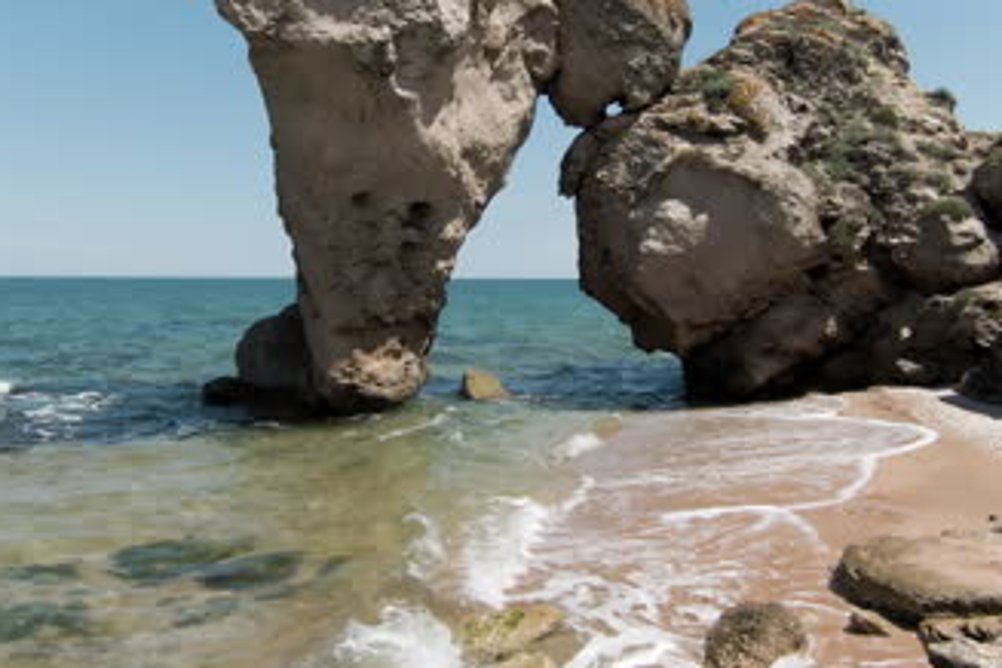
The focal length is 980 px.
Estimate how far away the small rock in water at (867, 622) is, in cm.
635.9
